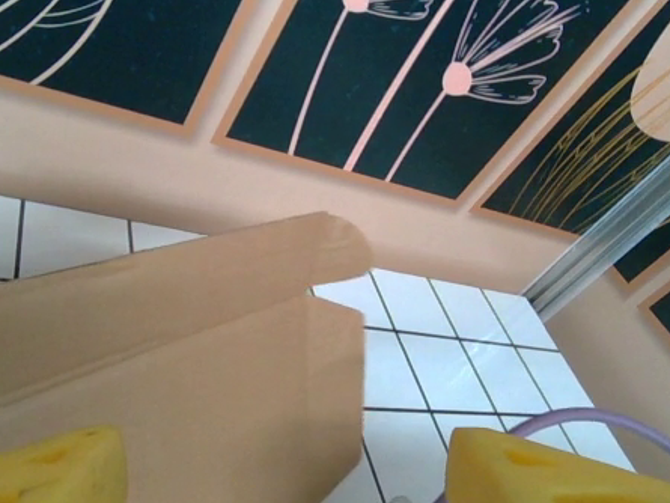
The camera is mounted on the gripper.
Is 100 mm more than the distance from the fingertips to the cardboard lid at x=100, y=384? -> no
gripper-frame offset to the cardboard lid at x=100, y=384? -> left by 80 mm, then down by 101 mm, then forward by 136 mm
